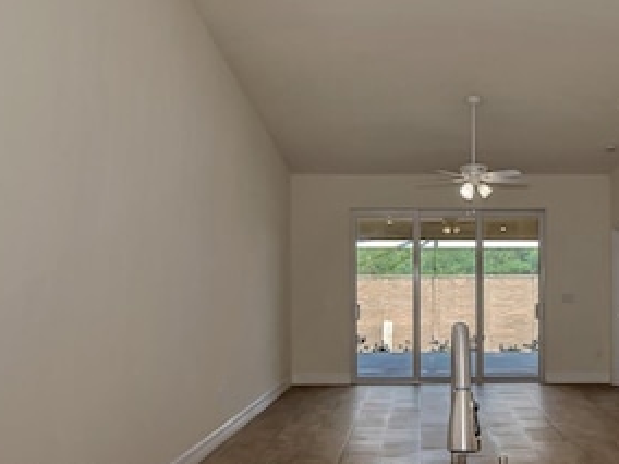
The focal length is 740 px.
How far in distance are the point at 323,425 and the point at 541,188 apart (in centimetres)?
482

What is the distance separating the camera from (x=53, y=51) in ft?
11.3

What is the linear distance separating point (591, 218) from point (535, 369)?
2191 mm

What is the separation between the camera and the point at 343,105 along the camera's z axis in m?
7.58

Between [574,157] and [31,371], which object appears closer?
[31,371]

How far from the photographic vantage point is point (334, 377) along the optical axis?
32.6 ft

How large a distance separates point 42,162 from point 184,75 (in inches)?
89.4

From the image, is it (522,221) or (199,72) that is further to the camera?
(522,221)

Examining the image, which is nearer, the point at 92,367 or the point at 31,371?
the point at 31,371

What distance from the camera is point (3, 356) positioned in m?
2.93

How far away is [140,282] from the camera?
4.43 m

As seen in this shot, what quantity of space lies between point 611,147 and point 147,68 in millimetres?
5823

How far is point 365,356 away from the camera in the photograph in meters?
9.94

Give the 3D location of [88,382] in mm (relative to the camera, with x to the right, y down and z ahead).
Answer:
(-1030, 722, 3681)

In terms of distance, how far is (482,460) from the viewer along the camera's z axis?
4.94 meters

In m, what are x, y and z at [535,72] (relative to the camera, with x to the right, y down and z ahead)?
(2.01, -1.42, 6.47)

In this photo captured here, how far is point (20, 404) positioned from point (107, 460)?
93 centimetres

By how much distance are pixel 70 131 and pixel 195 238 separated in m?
2.00

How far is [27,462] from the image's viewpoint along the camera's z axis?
10.0 feet

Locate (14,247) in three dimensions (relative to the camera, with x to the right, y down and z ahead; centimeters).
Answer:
(-112, 7, 307)

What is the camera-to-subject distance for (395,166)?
9.66m

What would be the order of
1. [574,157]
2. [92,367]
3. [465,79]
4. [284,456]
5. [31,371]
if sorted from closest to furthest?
[31,371] → [92,367] → [284,456] → [465,79] → [574,157]

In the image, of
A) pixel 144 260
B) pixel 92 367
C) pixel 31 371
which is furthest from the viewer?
pixel 144 260
